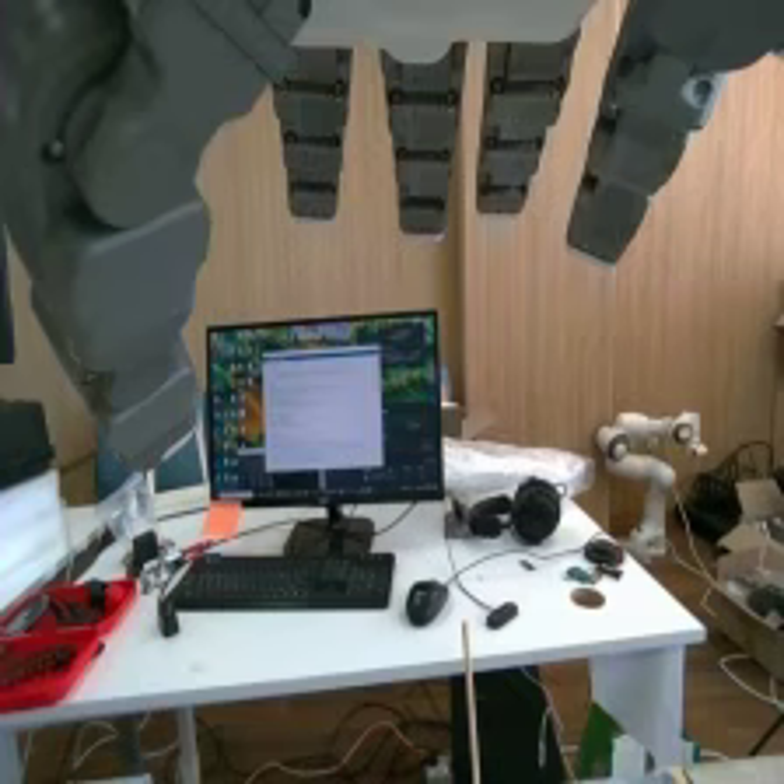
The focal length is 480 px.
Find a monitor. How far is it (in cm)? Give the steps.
Position in the image: (330, 414)
Endpoints: (212, 438), (440, 428)
Size in pixels = sqrt((440 - 212)^2 + (438 - 428)^2) = 228 px
Actual size ≈ 54.1 cm
Depth = focal length * actual size / size in pixels = 480 * 54.1 / 228 = 113.9 cm
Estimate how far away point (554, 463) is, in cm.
122.8
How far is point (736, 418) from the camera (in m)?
2.79
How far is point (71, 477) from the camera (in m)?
2.52
